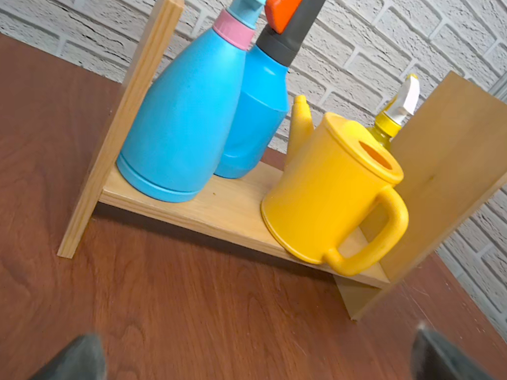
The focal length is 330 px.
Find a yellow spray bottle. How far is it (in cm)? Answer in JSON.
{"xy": [394, 116], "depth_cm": 41.0}
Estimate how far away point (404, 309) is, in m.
0.527
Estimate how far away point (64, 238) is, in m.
0.275
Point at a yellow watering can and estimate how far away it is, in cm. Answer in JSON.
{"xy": [341, 176], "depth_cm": 30.5}
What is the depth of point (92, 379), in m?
0.083
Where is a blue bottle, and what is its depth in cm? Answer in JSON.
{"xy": [173, 147], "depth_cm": 26.8}
